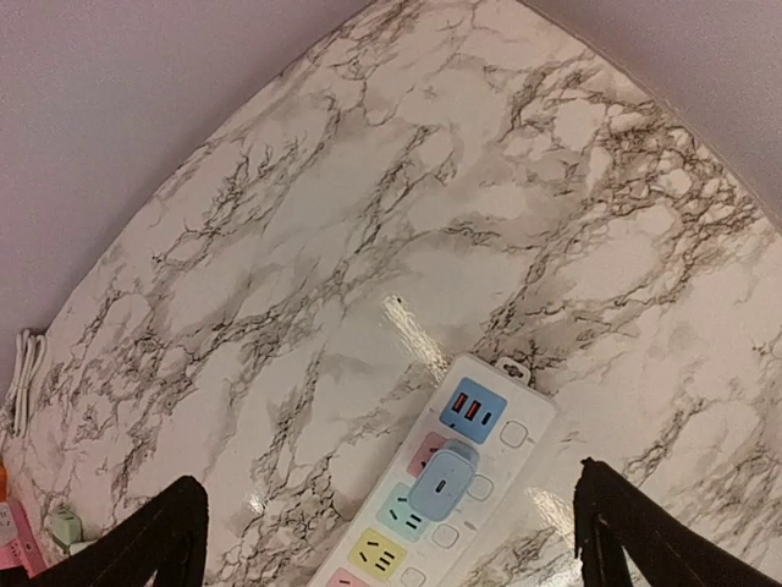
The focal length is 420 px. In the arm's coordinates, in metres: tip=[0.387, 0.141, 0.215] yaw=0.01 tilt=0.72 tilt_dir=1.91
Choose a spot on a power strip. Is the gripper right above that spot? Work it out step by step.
Power strip: pixel (497, 418)
Going straight down, the gripper lands at: (459, 427)
Gap right in the image ~ 0.025 m
Gap up in the image ~ 0.006 m
Image right, in the arm's axes = (cos(yaw), sin(yaw)) = (cos(0.01), sin(0.01)) = (1.000, 0.010)
Image up, in the arm's axes = (-sin(yaw), cos(yaw)) = (-0.010, 1.000)
Move = gap right * image right + gap up * image up = 0.025 * (1.000, 0.010) + 0.006 * (-0.010, 1.000) = (0.025, 0.006) m
Target = tip + move = (0.387, 0.141) + (0.025, 0.006) = (0.412, 0.147) m
Length of the move = sqrt(0.025**2 + 0.006**2) = 0.026 m
Lined up (within 0.02 m)? 0.026 >= 0.02, so no
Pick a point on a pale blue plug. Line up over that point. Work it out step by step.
Pale blue plug: pixel (441, 486)
Going straight down, the gripper lands at: (459, 427)
Gap right in the image ~ -0.006 m
Gap up in the image ~ -0.029 m
Image right, in the arm's axes = (cos(yaw), sin(yaw)) = (cos(0.01), sin(0.01)) = (1.000, 0.010)
Image up, in the arm's axes = (-sin(yaw), cos(yaw)) = (-0.010, 1.000)
Move = gap right * image right + gap up * image up = -0.006 * (1.000, 0.010) + (-0.029) * (-0.010, 1.000) = (-0.006, -0.029) m
Target = tip + move = (0.387, 0.141) + (-0.006, -0.029) = (0.381, 0.112) m
Length of the move = sqrt((-0.006)**2 + (-0.029)**2) = 0.030 m
Lined up already (within 0.02 m)? 0.030 >= 0.02, so no
